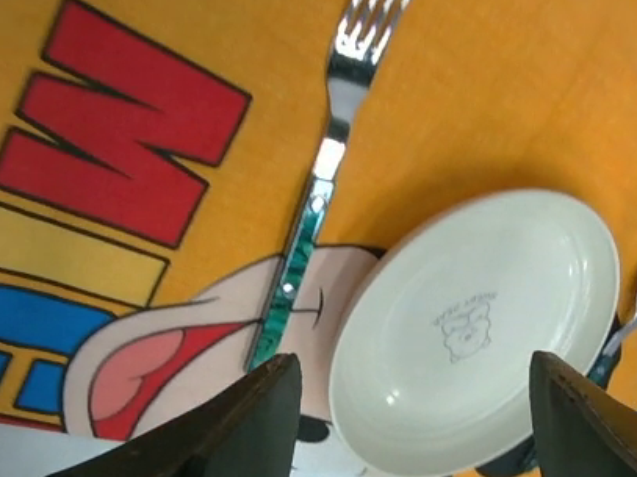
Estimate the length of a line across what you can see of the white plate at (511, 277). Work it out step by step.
True size ≈ 19.2 cm
Opposite edges: (358, 454), (584, 205)
Apparent size = √((584 - 358)² + (454 - 205)²) = 336 px
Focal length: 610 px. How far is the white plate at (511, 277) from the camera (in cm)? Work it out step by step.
Distance = focal length × true size / apparent size = 610 × 19.2 / 336 = 34.9 cm
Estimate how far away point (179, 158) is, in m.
0.250
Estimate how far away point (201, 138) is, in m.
0.250
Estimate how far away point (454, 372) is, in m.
0.391
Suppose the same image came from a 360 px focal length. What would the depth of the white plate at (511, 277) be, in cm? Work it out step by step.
Distance = focal length × true size / apparent size = 360 × 19.2 / 336 = 20.6 cm
